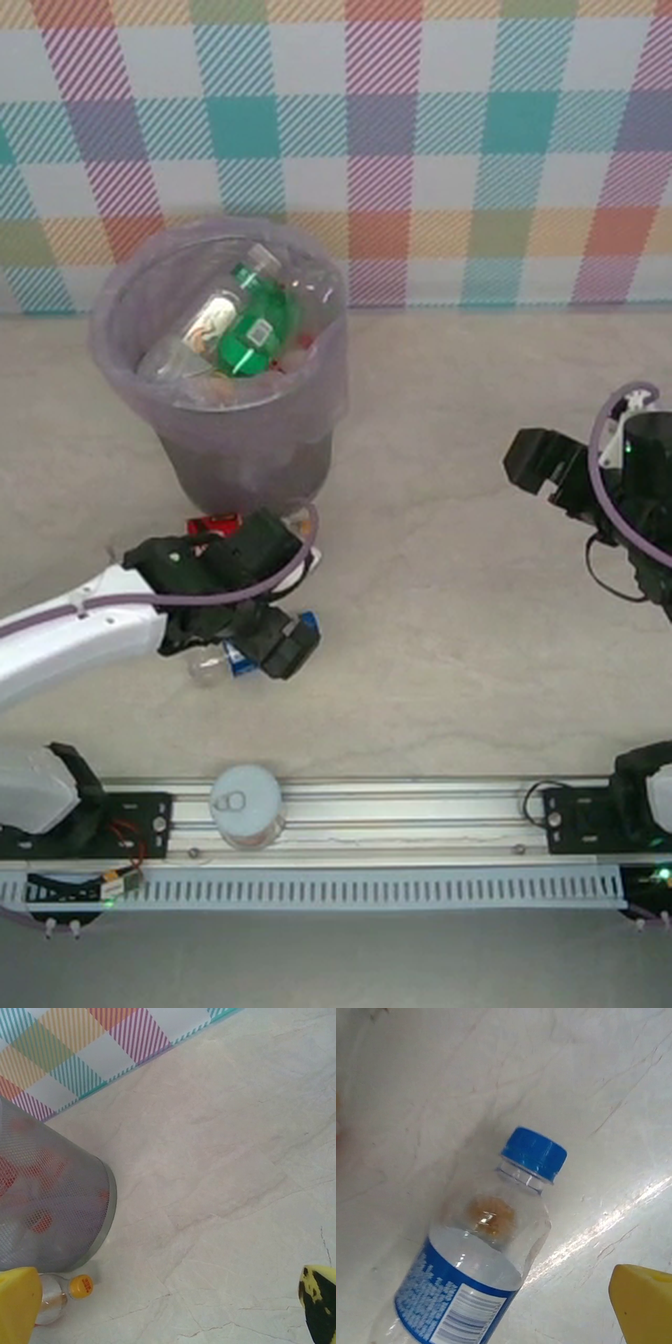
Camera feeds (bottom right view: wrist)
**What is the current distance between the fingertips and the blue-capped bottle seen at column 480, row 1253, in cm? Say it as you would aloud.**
four centimetres

